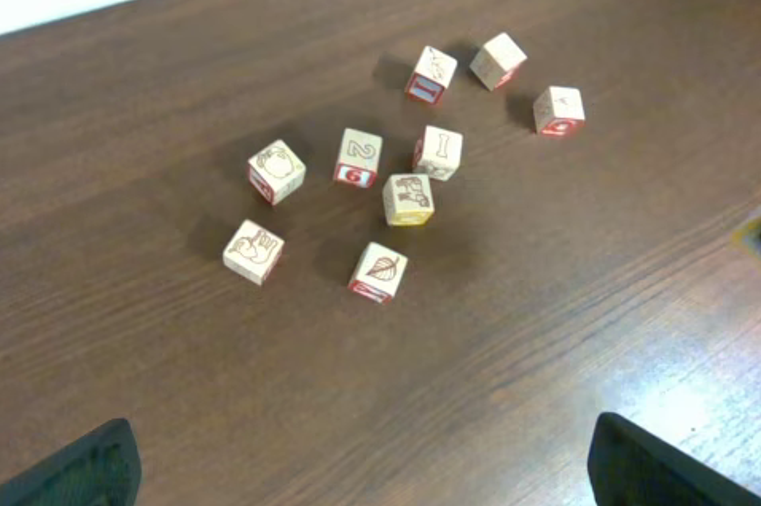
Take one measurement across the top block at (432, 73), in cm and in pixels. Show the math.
Real size ≈ 4.1 cm
Opposite edges: (420, 99), (443, 53)
Apparent size = √((443 - 420)² + (99 - 53)²) = 51 px
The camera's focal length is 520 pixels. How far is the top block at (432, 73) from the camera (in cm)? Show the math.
Depth = focal length · real size / apparent size = 520 · 4.1 / 51 = 41.8 cm
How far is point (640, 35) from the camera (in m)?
0.540
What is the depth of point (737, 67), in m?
0.559
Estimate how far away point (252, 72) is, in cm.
42.5
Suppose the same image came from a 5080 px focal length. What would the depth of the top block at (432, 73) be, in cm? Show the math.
Depth = focal length · real size / apparent size = 5080 · 4.1 / 51 = 408.4 cm
